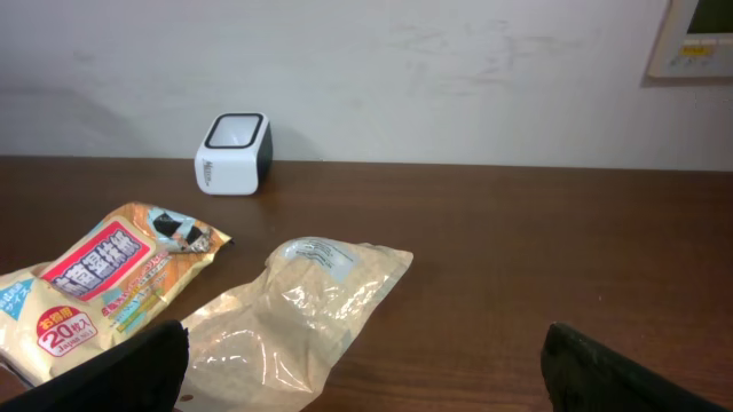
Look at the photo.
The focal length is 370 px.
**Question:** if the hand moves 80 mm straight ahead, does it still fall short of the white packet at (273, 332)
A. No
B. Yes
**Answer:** B

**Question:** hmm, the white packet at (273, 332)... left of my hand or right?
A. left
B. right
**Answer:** A

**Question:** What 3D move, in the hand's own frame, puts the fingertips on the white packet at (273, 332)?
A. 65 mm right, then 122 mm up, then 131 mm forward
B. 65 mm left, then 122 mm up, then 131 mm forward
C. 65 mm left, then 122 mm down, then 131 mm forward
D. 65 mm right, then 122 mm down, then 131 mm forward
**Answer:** C

